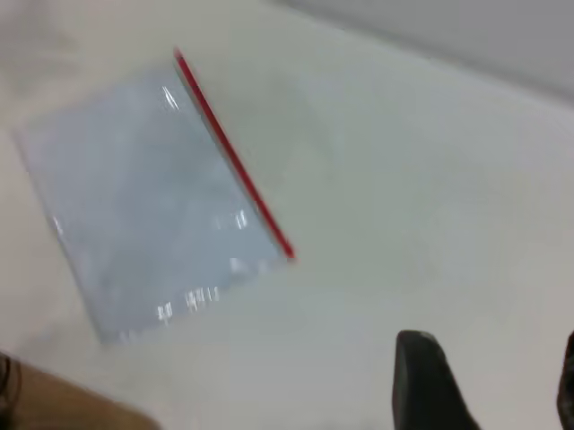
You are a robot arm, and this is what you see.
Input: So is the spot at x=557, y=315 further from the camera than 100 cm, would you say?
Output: No.
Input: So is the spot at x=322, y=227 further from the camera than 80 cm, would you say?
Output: No.
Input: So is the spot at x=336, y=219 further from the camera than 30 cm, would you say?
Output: Yes.
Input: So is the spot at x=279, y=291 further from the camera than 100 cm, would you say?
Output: No.
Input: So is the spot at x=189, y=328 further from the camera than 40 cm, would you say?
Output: Yes.
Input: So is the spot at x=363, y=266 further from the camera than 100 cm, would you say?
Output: No.
